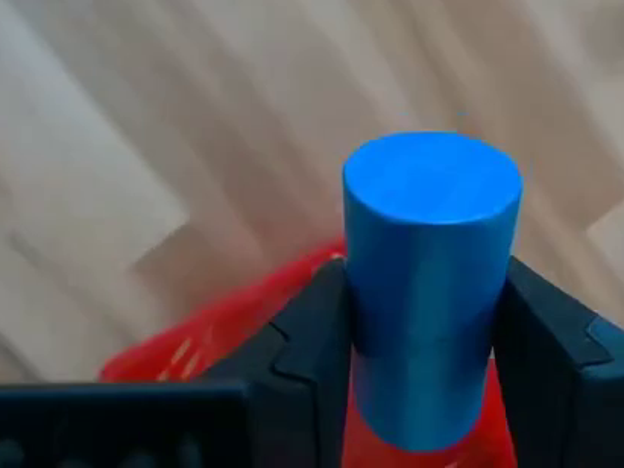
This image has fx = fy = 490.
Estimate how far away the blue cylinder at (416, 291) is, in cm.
8.6
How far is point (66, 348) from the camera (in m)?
0.199
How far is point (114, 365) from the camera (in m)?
0.201
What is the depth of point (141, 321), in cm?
20.2
